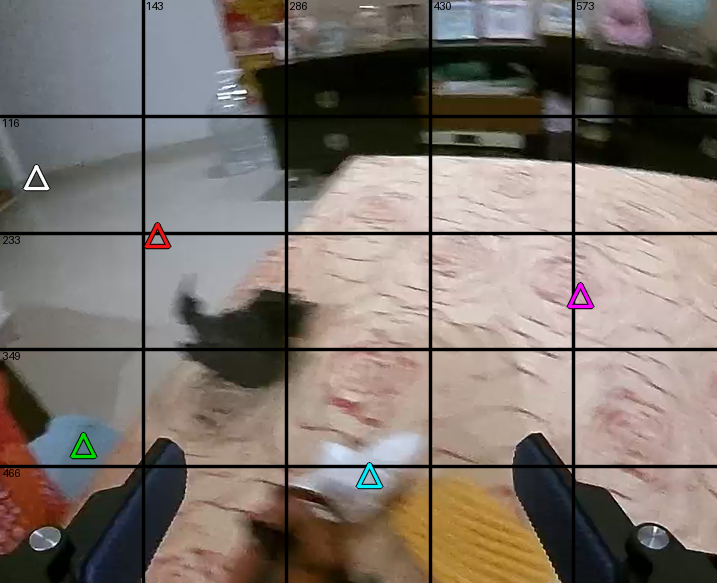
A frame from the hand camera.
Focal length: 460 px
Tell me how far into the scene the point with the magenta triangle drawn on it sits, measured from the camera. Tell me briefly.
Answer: Approximately 32.1 centimetres.
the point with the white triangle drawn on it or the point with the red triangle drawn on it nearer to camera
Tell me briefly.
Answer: That would be the point with the red triangle drawn on it.
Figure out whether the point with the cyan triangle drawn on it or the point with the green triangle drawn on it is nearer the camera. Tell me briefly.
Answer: That would be the point with the cyan triangle drawn on it.
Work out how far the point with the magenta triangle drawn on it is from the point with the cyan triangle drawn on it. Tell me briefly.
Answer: About 21.3 centimetres, straight-line.
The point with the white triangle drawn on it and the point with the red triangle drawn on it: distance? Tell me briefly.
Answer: Just about 229.7 centimetres.
